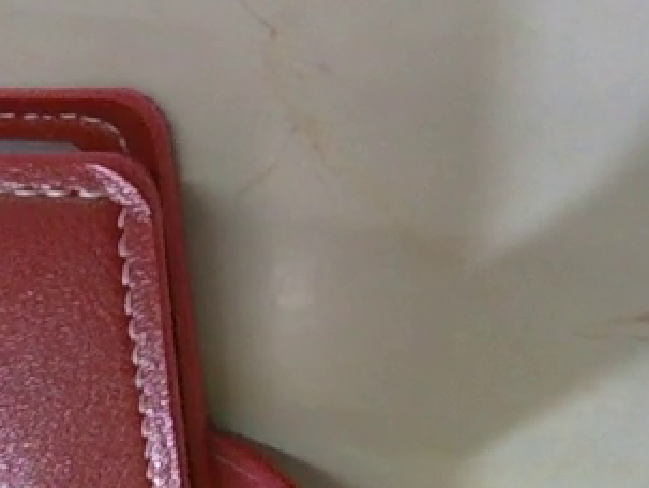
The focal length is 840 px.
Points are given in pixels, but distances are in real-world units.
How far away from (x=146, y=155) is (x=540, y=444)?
5.1cm

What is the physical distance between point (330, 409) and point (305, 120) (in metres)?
0.034

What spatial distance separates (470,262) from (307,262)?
0.017 metres

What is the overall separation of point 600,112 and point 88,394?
2.19 inches

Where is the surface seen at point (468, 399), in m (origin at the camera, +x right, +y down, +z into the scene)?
(0.015, 0.017, 0.090)

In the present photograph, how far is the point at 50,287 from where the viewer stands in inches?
3.10

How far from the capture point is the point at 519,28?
0.243 feet

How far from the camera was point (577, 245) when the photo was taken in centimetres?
8.0

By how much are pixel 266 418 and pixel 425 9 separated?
0.050m

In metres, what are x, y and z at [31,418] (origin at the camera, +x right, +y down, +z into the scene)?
(-0.031, 0.018, 0.086)

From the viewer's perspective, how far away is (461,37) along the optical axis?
0.248 feet

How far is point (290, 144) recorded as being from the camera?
3.32 inches

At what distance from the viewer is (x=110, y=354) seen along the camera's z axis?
0.081 meters

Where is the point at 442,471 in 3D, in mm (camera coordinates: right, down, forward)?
(13, 26, 95)

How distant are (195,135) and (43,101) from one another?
1.5 centimetres

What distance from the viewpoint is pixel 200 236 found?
9.2 cm

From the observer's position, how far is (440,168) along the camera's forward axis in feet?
0.266

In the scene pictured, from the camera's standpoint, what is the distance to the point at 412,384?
3.61 inches
